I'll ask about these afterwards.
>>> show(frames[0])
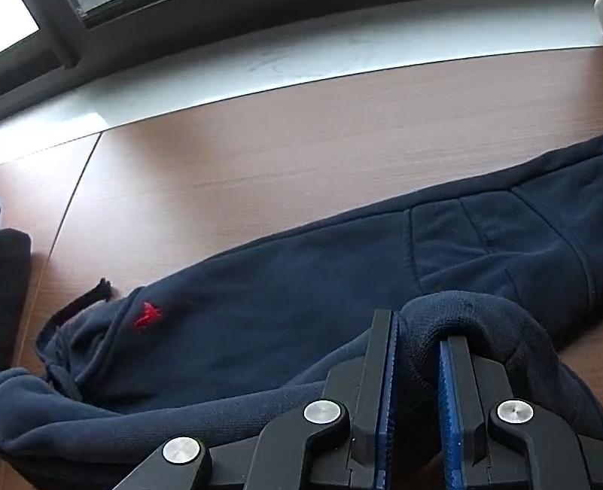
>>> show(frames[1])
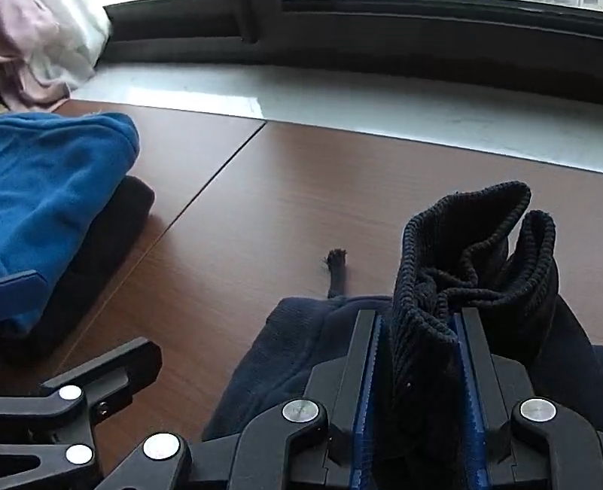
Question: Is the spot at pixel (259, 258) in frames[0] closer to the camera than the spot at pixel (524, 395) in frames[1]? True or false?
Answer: false

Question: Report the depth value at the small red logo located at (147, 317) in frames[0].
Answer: approximately 0.312 m

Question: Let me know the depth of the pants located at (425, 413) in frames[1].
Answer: approximately 0.112 m

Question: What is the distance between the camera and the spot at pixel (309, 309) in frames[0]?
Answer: approximately 0.285 m

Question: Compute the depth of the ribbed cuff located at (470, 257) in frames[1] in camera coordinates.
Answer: approximately 0.136 m

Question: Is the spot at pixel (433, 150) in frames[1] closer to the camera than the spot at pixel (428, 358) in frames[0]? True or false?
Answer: false

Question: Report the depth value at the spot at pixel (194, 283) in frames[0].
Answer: approximately 0.318 m

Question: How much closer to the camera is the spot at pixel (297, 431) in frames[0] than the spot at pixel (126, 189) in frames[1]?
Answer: 0.314 m

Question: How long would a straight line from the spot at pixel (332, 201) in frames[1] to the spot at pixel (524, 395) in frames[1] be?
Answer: approximately 0.325 m

